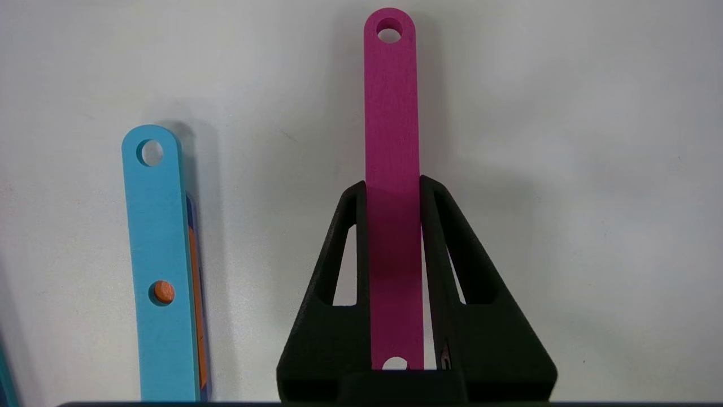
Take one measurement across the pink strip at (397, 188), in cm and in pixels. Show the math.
Actual span ≈ 1.8 cm
Edges: (366, 189), (419, 188)
Span in pixels = √((419 − 366)² + (189 − 188)²) = 53 px
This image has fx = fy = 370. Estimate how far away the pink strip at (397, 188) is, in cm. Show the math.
Depth = focal length × actual span ÷ span in pixels = 370 × 1.8 ÷ 53 = 12.6 cm
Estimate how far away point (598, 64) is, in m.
0.137
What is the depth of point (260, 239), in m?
0.141
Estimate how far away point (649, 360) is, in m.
0.139
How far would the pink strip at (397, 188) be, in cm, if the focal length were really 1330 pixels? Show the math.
Depth = focal length × actual span ÷ span in pixels = 1330 × 1.8 ÷ 53 = 45.2 cm
